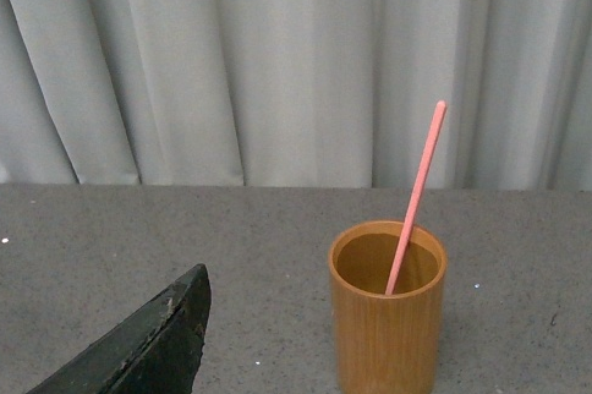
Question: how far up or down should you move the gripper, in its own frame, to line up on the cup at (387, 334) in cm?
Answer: 18.8 down

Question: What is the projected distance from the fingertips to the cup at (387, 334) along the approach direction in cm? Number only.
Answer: 14.9

